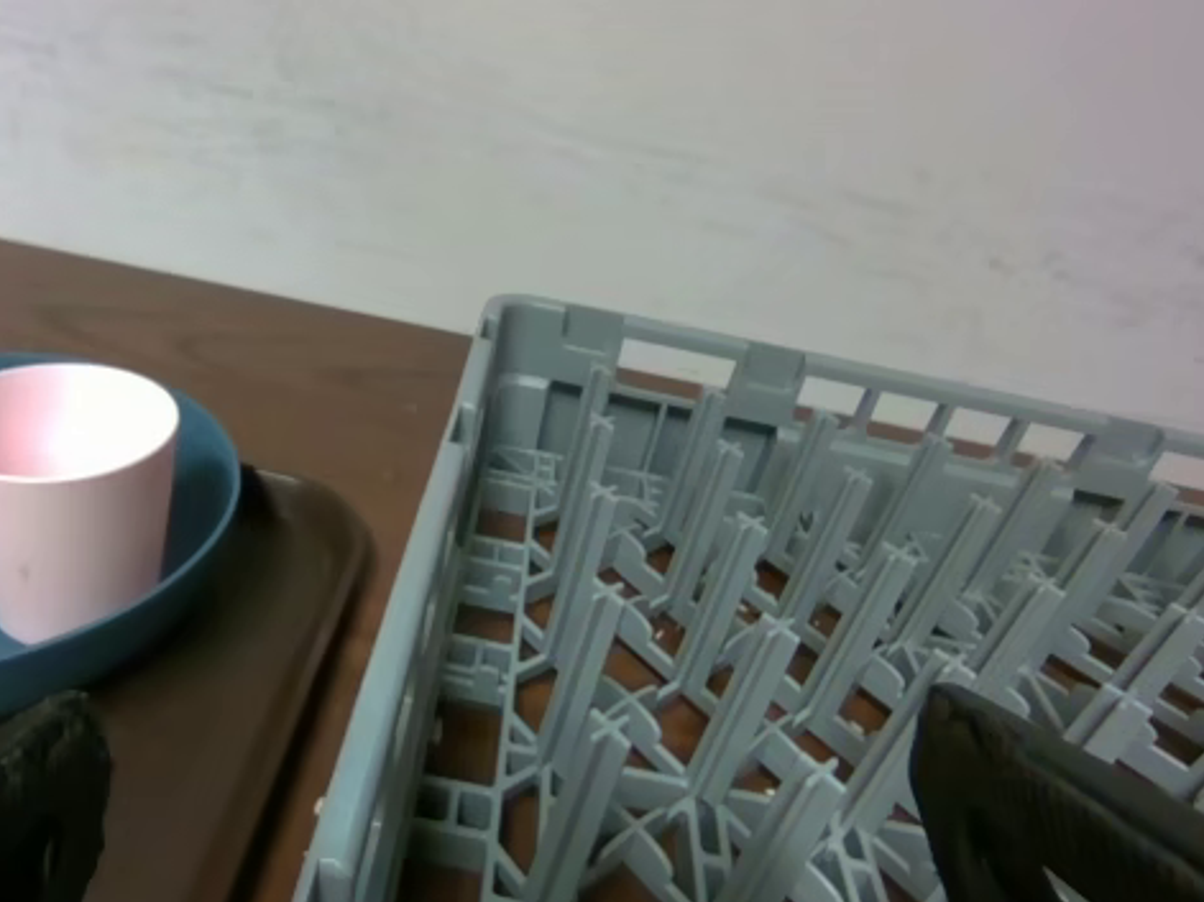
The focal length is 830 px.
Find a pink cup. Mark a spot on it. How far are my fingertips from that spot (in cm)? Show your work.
Where the fingertips would meet: pixel (489, 761), depth ≈ 9.5 cm
Pink cup: pixel (52, 433), depth ≈ 30.3 cm
Forward = object depth − fingertip depth = 30.3 − 9.5 = 20.8 cm
Right of the fingertips ≈ -16.1 cm
Down from the fingertips ≈ -4.3 cm
Total distance = √(forward² + right² + down²) = √(20.8² + (-16.1)² + (-4.3)²) = 26.7 cm
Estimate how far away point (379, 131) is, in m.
0.547
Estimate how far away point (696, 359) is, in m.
0.603
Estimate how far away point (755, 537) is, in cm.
29.8
